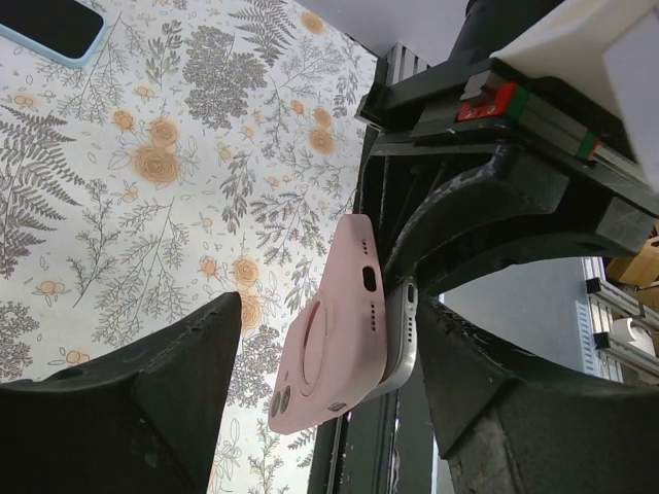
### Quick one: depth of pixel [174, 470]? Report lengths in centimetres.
8.7 centimetres

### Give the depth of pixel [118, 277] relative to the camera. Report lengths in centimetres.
35.5 centimetres

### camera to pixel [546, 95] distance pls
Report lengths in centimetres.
9.5 centimetres

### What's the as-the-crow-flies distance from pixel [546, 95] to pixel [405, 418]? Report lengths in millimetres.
430 millimetres

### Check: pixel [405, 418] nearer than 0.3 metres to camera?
no

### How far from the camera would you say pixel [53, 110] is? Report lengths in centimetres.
37.2 centimetres

